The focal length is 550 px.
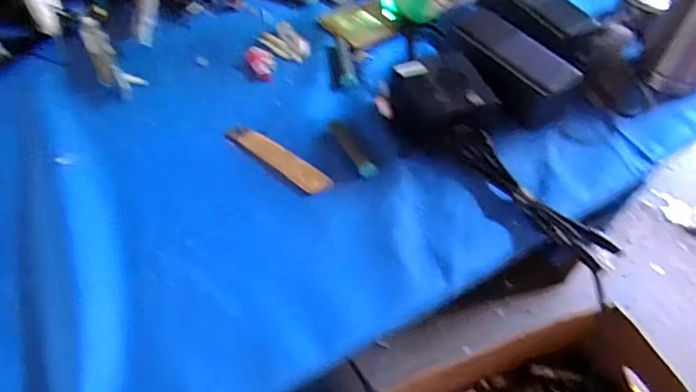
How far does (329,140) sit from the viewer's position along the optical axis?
0.50 metres

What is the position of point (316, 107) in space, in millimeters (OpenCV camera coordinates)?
(-30, -84, 525)

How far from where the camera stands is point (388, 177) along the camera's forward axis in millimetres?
476

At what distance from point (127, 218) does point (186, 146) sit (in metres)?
0.09

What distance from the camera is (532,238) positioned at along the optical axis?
1.475 feet

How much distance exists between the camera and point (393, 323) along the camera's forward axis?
400 mm

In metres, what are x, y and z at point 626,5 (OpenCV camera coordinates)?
(0.311, -0.213, 0.619)

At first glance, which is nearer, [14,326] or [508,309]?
[14,326]

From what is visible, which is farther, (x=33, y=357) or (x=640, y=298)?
(x=640, y=298)

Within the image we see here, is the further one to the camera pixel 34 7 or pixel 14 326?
pixel 34 7

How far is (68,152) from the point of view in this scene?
1.531 ft

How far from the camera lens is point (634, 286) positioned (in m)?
1.13

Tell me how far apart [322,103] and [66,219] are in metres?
0.24

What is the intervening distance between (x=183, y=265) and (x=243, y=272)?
45mm

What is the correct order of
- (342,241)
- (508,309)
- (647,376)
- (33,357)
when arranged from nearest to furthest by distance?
(33,357) → (342,241) → (647,376) → (508,309)

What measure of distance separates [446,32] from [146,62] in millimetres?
298

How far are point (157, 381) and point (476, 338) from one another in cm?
84.9

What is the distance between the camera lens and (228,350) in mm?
377

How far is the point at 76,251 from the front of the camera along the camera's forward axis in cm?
41.0

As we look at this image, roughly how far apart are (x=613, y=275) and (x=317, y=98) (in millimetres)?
884

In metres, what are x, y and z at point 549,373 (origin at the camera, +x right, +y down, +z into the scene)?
(0.346, 0.305, 0.952)

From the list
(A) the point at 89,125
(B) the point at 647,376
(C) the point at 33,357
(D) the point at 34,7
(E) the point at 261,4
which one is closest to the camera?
(C) the point at 33,357

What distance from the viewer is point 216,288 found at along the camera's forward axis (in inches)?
15.84
